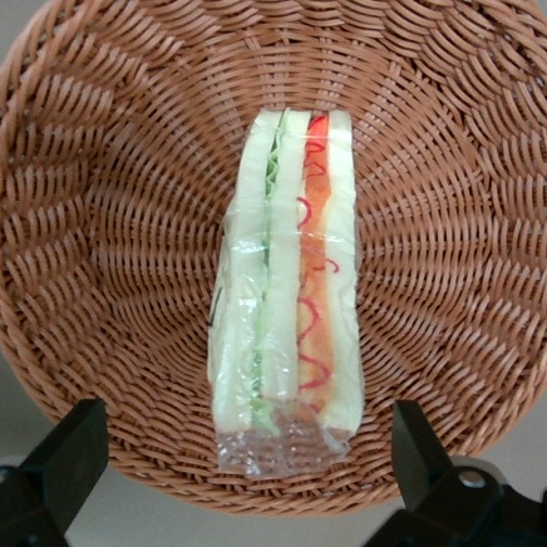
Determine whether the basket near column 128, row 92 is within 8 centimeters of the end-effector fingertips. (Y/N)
N

